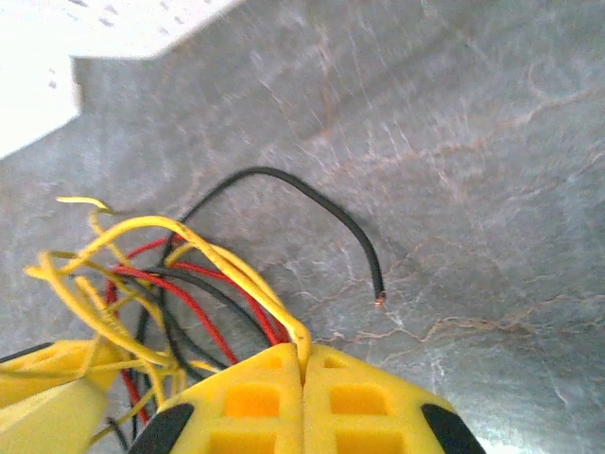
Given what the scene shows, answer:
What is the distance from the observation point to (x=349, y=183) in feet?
0.44

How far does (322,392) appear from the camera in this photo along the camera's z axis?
0.07 m

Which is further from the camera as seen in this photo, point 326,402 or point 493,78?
point 493,78

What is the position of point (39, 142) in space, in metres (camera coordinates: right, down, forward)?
(-0.219, -0.067, 0.300)

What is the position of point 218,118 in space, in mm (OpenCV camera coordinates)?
(-41, -49, 173)

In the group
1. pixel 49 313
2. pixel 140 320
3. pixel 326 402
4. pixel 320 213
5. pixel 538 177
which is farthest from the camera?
pixel 49 313

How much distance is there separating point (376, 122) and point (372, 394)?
0.09 m

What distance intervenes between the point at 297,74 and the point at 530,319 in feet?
0.38

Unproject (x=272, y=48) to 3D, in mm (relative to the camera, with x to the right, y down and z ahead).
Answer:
(-14, -73, 153)

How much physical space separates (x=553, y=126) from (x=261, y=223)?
0.11 meters

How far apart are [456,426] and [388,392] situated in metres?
0.01

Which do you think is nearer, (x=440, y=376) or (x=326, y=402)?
(x=326, y=402)

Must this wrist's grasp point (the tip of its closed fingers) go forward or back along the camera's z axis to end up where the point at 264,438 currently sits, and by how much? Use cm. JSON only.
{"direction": "back", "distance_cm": 3.5}

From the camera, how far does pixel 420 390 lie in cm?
6.9

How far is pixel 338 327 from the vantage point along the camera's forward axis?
0.14 m

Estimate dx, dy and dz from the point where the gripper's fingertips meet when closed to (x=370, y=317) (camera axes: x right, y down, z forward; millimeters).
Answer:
(22, -2, 37)

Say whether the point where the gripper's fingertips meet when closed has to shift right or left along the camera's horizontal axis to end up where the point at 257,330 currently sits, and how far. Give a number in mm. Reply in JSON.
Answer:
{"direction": "left", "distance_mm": 21}

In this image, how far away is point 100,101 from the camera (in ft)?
0.78

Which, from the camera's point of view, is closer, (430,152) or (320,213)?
(430,152)

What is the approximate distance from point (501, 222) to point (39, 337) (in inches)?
14.30

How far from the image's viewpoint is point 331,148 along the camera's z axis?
138mm

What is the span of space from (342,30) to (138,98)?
5.35 inches

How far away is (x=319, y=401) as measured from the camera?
6.5 cm

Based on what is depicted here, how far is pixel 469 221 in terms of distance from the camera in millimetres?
111

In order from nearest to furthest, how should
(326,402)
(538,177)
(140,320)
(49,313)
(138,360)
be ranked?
(326,402) → (538,177) → (138,360) → (140,320) → (49,313)

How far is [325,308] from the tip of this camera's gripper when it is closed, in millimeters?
49

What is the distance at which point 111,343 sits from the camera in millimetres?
159
